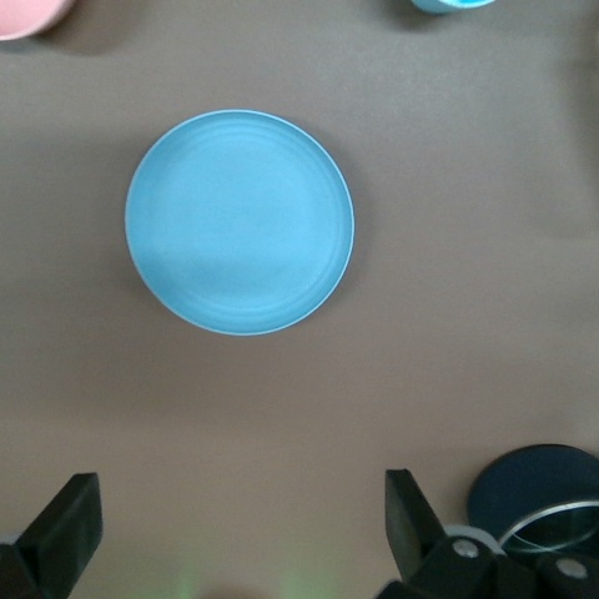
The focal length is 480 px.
> I need the width of the blue plate near <238, 224>. Report lengths in cm. Round it. Don't use digits.
twenty-one centimetres
> The blue plate near <238, 224> — depth in cm? Round it. Don't use digits.
forty-four centimetres
